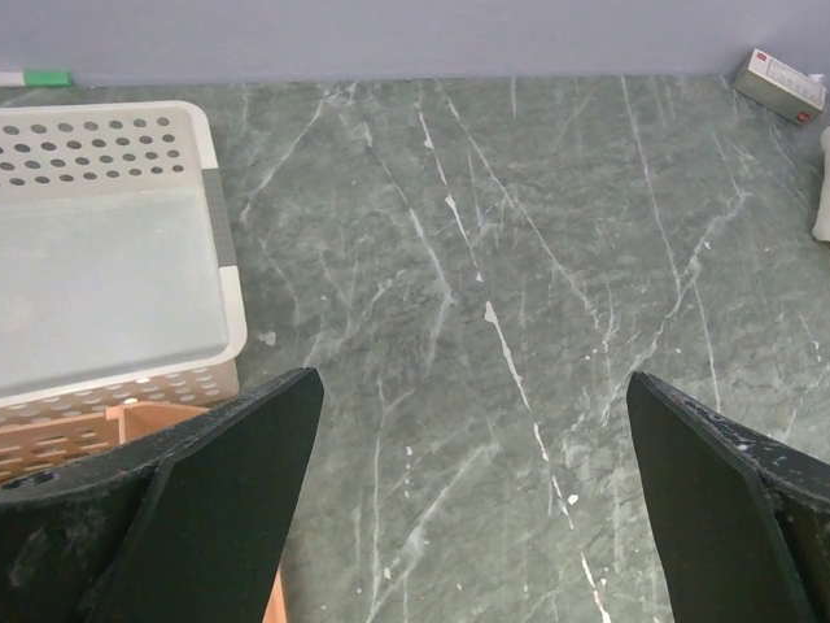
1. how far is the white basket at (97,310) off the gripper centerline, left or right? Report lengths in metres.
0.278 m to the left to line up with the white basket at (97,310).
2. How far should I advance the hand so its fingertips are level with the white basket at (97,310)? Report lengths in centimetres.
16.8 cm or so.
